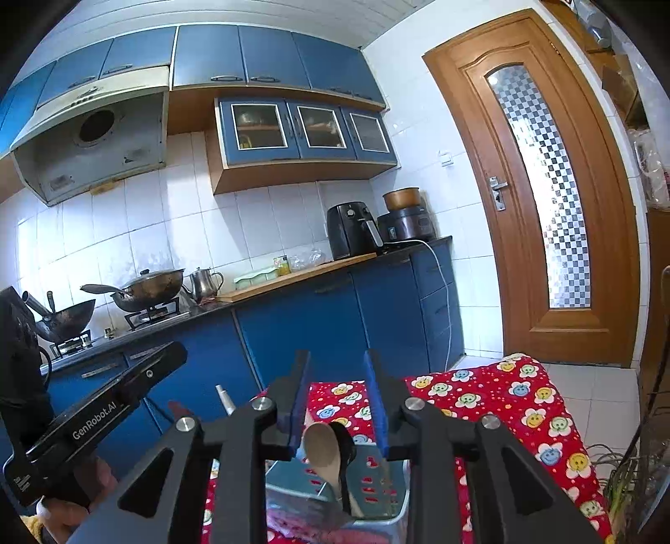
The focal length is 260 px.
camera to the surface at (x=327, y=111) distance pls I'd say 120.1 centimeters.
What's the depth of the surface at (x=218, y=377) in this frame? About 70.2 centimeters from the camera.
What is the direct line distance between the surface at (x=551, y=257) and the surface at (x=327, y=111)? About 143.4 centimeters, straight-line.
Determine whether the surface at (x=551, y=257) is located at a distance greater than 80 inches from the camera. No.
